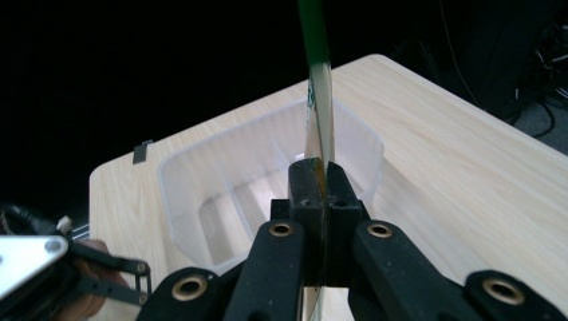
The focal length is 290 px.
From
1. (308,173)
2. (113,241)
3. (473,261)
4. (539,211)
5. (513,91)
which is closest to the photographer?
(308,173)

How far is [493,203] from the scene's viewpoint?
0.343 metres

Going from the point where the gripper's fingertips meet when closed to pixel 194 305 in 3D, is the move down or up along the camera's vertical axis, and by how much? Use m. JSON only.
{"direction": "down", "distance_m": 0.019}

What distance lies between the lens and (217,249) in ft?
1.172

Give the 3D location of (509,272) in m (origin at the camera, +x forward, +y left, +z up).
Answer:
(0.290, -0.227, -0.113)

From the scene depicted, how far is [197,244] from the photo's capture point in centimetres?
34.4

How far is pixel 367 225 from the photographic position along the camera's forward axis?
7.2cm

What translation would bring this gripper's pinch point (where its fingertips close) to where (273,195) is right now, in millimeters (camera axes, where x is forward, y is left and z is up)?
(288, 22, -42)

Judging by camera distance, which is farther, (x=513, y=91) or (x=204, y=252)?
(x=513, y=91)

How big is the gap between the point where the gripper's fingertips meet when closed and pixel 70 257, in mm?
190

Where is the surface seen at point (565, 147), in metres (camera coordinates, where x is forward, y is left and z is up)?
(1.226, -1.195, 0.054)

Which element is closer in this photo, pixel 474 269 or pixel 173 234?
pixel 173 234

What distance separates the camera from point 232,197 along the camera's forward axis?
406 millimetres

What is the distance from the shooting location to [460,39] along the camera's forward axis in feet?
4.006

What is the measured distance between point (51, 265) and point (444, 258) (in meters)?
0.346

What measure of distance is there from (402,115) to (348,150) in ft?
0.482

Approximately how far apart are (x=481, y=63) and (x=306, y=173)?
4.707 feet

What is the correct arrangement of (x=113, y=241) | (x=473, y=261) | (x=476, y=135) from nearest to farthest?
1. (x=473, y=261)
2. (x=113, y=241)
3. (x=476, y=135)

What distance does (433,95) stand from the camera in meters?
0.499

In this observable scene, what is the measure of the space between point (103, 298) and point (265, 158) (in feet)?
0.821

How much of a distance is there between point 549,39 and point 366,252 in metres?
1.676

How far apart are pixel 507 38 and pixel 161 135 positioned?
4.333 ft

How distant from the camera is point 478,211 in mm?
339

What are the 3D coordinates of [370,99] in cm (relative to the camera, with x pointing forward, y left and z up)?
(51.6, -15.4, 10.8)

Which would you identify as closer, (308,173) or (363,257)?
(363,257)

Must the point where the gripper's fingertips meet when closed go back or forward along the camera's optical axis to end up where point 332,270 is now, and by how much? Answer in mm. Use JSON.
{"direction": "back", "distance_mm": 33}

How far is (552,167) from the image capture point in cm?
36.5
